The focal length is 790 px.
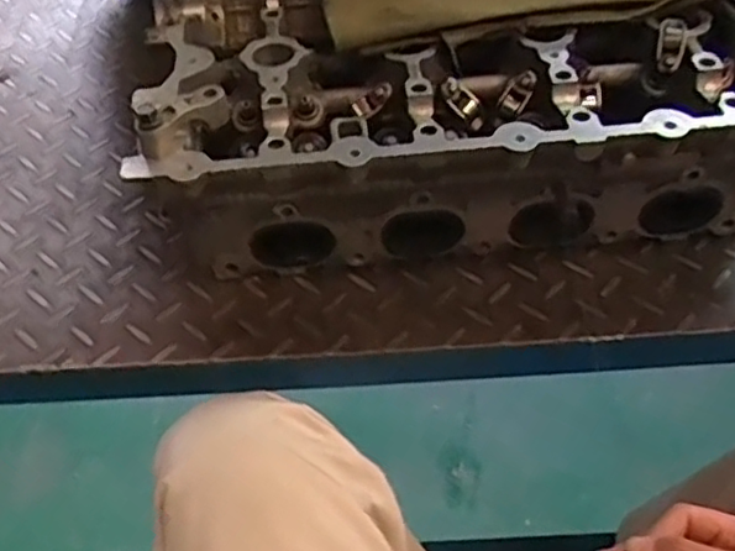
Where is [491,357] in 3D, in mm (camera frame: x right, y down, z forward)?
(86, 58, 552)

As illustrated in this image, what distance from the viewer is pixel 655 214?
0.576 meters

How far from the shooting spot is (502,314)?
22.20 inches

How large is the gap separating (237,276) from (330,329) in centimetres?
8.3

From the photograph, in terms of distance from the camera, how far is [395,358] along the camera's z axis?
54.2 centimetres

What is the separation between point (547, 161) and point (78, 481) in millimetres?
1028

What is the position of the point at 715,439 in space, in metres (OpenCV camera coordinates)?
(0.517, 0.244, 1.181)

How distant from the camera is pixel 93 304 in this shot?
573 mm

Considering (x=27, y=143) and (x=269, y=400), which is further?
(x=27, y=143)

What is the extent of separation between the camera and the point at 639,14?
542mm

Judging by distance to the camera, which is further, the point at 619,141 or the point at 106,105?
the point at 106,105

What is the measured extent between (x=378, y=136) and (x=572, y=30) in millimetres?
152

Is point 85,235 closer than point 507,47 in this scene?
No

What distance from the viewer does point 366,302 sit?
573 mm

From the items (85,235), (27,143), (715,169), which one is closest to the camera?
(715,169)

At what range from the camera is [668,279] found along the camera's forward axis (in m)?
0.578

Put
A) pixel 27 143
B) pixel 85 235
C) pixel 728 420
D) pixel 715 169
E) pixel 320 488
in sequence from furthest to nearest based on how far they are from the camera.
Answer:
pixel 728 420
pixel 27 143
pixel 85 235
pixel 715 169
pixel 320 488

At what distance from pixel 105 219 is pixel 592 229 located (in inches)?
14.97

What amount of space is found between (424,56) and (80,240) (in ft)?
0.991

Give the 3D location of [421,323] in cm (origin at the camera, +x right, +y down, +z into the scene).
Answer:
(3.8, 3.4, 55.4)

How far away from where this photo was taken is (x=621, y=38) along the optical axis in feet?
1.866

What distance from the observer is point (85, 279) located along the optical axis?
1.936 ft

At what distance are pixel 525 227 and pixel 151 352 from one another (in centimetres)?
28.2
